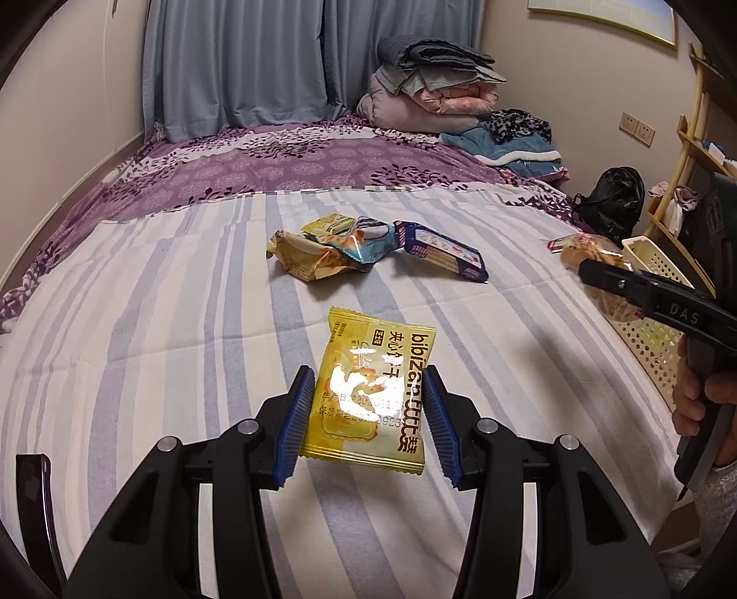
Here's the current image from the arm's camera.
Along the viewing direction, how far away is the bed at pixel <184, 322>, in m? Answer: ~0.240 meters
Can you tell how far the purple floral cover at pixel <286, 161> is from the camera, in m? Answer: ~0.785 meters
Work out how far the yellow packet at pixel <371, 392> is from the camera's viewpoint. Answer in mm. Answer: ~114 millimeters
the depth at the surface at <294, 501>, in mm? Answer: ~144 millimeters
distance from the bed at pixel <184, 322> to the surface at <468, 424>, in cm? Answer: ~26.7 centimeters
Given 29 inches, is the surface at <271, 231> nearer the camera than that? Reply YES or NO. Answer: YES
